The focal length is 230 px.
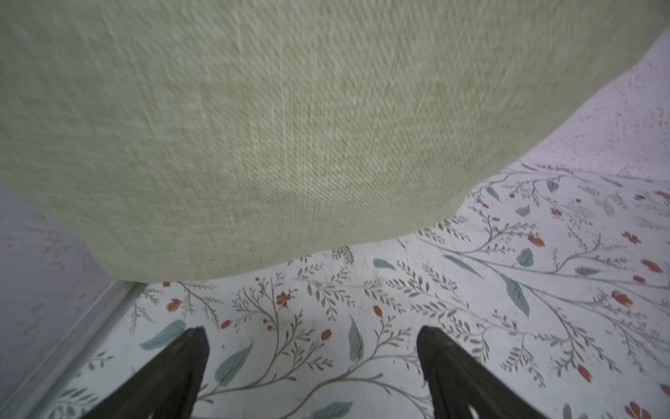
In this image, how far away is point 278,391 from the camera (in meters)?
0.156

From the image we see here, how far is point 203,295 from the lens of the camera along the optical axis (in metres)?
0.200

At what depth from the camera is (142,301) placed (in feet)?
0.641

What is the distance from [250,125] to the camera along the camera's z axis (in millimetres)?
83

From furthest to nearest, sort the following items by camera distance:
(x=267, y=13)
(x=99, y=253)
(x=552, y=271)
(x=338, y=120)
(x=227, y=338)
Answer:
(x=552, y=271), (x=227, y=338), (x=99, y=253), (x=338, y=120), (x=267, y=13)

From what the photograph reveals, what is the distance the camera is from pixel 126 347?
0.172 metres

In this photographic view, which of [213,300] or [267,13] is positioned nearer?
[267,13]

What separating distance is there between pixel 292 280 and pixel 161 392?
0.145m

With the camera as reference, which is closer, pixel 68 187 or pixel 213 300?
pixel 68 187

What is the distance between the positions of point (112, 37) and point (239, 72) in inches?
1.33

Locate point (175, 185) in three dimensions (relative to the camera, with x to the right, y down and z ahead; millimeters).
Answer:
(-63, -9, 101)

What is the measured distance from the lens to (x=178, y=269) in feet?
0.565

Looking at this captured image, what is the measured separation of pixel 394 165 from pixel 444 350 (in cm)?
7.0

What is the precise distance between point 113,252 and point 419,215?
0.214 meters

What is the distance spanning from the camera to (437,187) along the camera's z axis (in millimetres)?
139

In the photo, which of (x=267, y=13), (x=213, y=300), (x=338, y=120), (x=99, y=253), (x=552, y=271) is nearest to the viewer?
(x=267, y=13)

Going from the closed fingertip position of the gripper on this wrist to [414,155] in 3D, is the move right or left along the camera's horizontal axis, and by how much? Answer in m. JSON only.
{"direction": "right", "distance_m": 0.042}

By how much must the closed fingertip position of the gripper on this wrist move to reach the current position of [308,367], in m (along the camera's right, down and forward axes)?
(-0.010, 0.055, 0.071)

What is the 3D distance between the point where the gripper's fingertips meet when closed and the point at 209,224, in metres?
0.083

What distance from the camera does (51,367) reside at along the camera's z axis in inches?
6.38

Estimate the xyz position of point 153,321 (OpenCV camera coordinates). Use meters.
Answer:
(-0.133, 0.084, 0.185)

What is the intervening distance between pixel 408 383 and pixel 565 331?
143mm

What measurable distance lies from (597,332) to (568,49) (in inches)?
9.07

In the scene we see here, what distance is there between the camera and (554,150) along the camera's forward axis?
1.245 ft

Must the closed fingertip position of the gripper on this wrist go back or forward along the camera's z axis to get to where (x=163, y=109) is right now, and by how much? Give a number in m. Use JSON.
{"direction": "back", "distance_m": 0.018}

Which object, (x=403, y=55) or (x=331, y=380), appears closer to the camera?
(x=403, y=55)

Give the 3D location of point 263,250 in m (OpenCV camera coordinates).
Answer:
(-0.042, 0.029, 0.168)
